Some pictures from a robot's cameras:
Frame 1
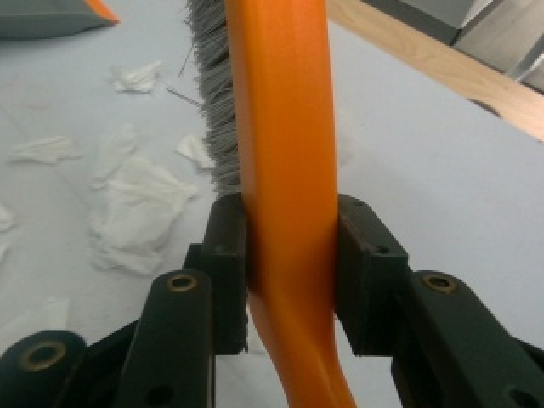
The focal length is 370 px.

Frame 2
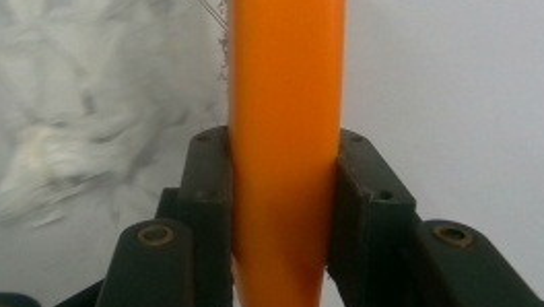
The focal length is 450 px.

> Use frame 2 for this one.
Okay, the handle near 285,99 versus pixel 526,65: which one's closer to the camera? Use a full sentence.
When the handle near 285,99 and pixel 526,65 are compared by distance to the camera, the closer is the handle near 285,99.
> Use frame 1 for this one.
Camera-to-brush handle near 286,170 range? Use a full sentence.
Along the camera's viewing axis, the brush handle near 286,170 is 9 cm out.
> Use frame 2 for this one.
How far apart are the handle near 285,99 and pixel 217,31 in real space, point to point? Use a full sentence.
distance from the handle near 285,99 to pixel 217,31 is roughly 12 cm
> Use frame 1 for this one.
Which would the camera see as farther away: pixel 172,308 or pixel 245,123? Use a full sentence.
From the camera's viewpoint, the farther of pixel 172,308 and pixel 245,123 is pixel 245,123.
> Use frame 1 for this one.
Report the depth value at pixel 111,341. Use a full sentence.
From where the picture was taken, pixel 111,341 is about 7 cm away.
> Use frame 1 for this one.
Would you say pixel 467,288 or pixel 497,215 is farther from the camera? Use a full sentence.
As for pixel 467,288 and pixel 497,215, the farther away is pixel 497,215.
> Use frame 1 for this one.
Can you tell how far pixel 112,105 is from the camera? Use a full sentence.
Pixel 112,105 appears at a camera distance of 28 cm.
